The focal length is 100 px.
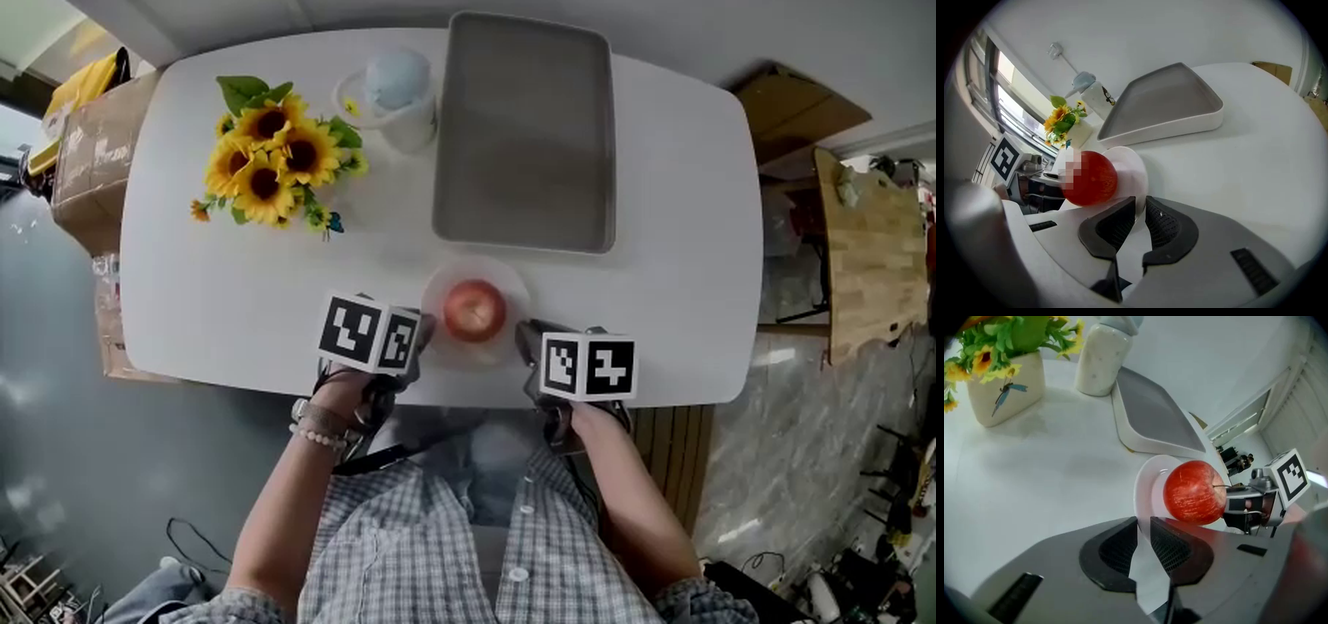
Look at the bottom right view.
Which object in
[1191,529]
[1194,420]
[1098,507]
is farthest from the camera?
[1194,420]

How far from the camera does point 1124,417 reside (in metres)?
0.138

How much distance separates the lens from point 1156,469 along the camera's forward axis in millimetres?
152

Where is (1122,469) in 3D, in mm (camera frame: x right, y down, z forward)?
(-18, -1, 137)

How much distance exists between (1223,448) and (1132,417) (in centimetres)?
523.0

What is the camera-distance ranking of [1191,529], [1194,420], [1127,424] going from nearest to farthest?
[1191,529] < [1127,424] < [1194,420]

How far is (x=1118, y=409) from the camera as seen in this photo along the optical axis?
155 millimetres

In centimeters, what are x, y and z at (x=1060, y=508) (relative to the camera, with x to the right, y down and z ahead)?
(-7.4, 3.7, 8.2)

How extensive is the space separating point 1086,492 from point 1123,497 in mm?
43

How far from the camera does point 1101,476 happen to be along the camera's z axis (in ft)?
0.387

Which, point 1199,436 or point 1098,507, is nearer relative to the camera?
point 1098,507

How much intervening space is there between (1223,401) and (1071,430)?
4.511 feet

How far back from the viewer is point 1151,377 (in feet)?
1.436

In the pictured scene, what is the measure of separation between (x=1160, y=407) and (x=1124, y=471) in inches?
10.13

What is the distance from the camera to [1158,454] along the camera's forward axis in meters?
0.171

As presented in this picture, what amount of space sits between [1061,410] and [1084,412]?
3.7 cm

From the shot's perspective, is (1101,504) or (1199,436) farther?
(1199,436)

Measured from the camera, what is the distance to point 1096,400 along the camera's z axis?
0.555ft

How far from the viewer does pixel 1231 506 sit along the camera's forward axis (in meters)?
0.116

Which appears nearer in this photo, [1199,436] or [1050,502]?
[1050,502]

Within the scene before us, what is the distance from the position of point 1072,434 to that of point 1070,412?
1.89 inches

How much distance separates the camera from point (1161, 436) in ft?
0.654

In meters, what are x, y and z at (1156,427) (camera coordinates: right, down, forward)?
(0.042, -0.091, 0.203)
